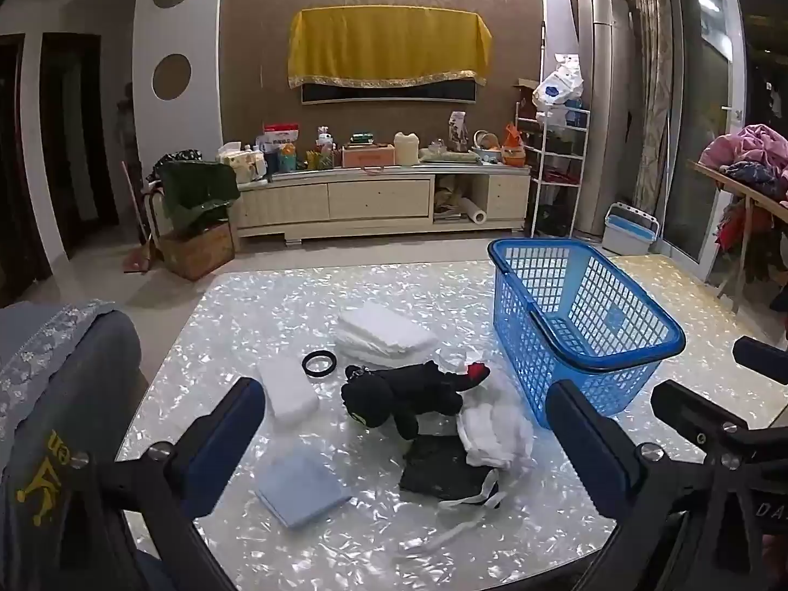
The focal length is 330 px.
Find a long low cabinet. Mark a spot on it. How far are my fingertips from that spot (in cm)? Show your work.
Where the fingertips would meet: pixel (401, 367), depth ≈ 13.1 cm
Long low cabinet: pixel (382, 200), depth ≈ 173.5 cm
Ahead = object depth − fingertip depth = 173.5 − 13.1 = 160.4 cm
Right of the fingertips ≈ -10.8 cm
Down from the fingertips ≈ -46.1 cm
Distance = √(ahead² + right² + down²) = √(160.4² + (-10.8)² + (-46.1)²) = 167.2 cm
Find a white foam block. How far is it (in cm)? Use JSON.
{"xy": [288, 390], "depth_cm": 36.2}
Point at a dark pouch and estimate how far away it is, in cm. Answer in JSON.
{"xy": [436, 466], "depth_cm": 29.0}
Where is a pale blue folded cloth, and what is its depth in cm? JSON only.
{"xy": [303, 494], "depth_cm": 26.3}
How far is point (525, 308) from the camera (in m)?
0.33
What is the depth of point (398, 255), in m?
1.68
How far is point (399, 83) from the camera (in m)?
1.67
